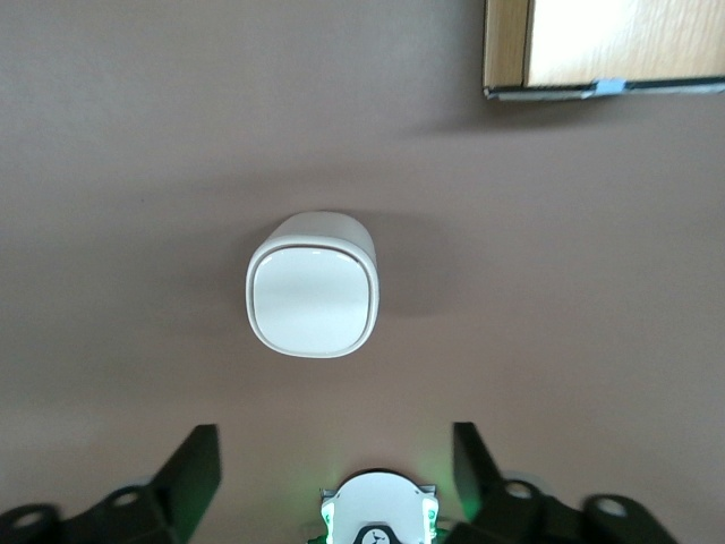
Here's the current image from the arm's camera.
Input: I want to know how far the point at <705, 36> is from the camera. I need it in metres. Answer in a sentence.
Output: The camera is 0.33 m from the point at <705, 36>.
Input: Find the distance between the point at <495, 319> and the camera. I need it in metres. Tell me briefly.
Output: Roughly 0.58 m from the viewpoint.
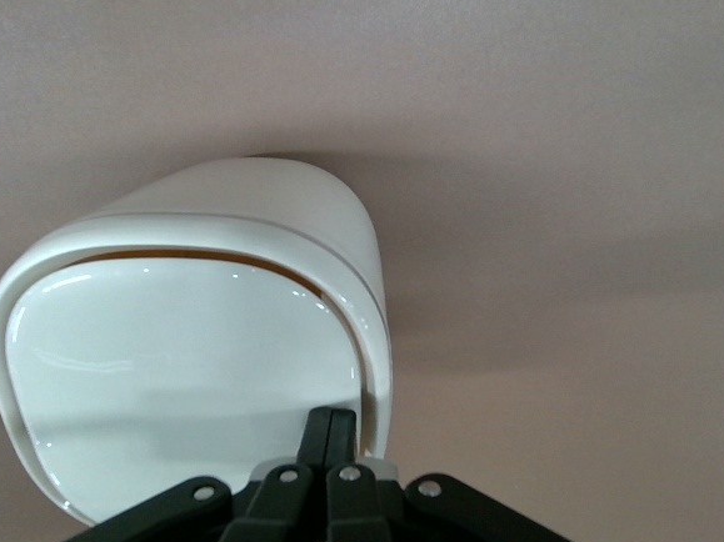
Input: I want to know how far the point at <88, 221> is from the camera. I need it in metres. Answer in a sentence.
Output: The camera is 0.13 m from the point at <88, 221>.
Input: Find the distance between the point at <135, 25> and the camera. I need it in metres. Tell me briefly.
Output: Roughly 0.23 m from the viewpoint.
